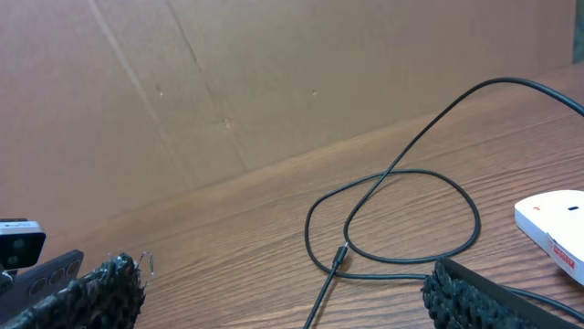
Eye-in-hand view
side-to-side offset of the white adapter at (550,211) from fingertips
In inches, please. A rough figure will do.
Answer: My estimate is 9 in right.
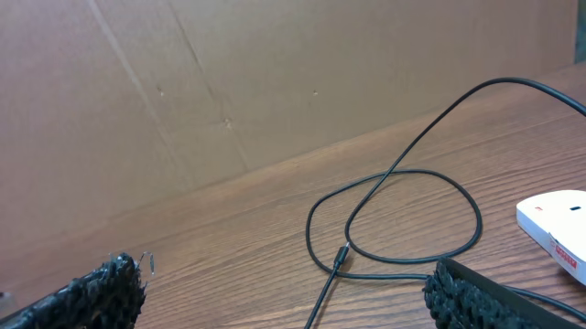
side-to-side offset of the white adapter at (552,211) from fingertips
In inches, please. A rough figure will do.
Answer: My estimate is 9 in right.
